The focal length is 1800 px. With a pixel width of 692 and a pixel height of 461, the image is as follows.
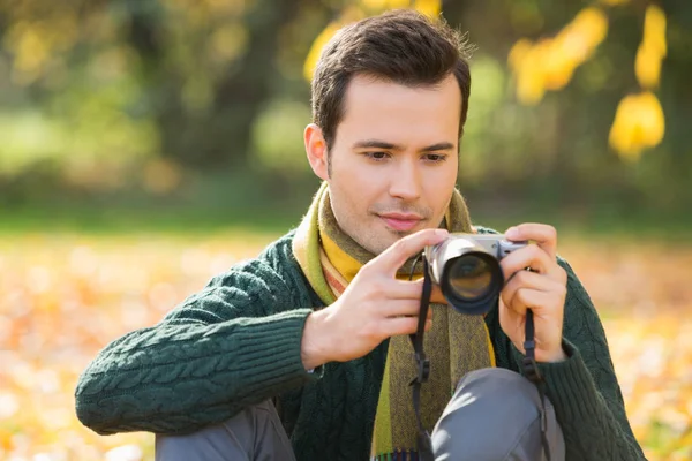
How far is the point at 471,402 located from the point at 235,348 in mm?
582

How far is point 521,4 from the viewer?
17.4 meters

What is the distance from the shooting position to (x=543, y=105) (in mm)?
25355

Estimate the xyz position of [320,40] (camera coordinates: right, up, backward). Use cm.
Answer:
(-10, 75, -715)

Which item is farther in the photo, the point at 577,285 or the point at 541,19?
the point at 541,19

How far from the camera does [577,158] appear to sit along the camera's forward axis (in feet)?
81.5

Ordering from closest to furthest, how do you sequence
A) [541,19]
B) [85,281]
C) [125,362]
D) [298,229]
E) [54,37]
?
[125,362] → [298,229] → [85,281] → [541,19] → [54,37]

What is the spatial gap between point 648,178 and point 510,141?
5.32 m

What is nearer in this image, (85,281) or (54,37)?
(85,281)

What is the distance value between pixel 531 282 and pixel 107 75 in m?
28.6

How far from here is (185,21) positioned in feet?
82.8

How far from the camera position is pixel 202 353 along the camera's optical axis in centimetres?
408

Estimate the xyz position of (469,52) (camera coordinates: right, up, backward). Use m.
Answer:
(0.38, 0.54, -5.45)

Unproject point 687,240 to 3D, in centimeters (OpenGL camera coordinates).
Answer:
(360, -10, -1895)

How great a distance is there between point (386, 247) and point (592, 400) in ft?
2.79

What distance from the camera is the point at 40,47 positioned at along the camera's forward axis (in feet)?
85.5

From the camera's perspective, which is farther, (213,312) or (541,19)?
(541,19)

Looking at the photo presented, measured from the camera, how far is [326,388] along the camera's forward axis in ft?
15.4

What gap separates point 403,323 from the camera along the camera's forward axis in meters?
3.88

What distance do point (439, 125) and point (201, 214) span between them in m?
18.9

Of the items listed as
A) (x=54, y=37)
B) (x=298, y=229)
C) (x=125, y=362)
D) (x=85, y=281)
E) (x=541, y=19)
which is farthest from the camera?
(x=54, y=37)

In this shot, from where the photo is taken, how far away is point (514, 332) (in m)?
4.11

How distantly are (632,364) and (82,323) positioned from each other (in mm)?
4390
